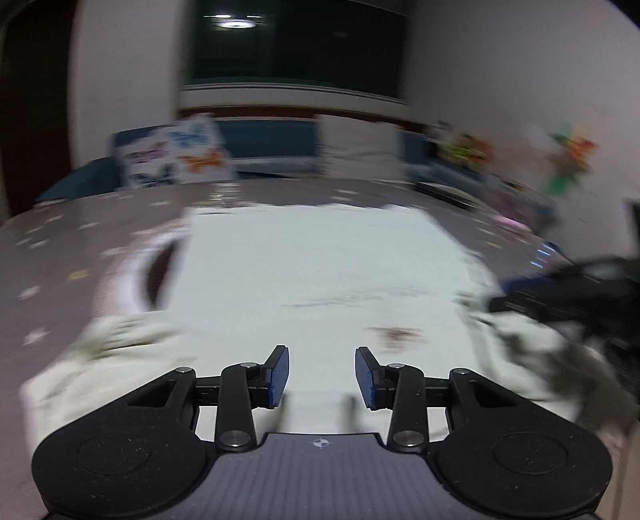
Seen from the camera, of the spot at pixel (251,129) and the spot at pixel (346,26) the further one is the spot at pixel (346,26).
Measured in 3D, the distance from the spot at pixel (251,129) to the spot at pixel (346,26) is 1.65 m.
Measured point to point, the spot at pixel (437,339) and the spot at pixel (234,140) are 1.80 m apart.
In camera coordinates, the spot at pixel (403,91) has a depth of 2.47 m.
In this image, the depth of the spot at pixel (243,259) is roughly 0.32 m.
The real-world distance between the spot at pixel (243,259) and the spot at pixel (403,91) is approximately 3.00 m.
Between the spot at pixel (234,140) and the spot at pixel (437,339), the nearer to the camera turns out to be the spot at pixel (437,339).
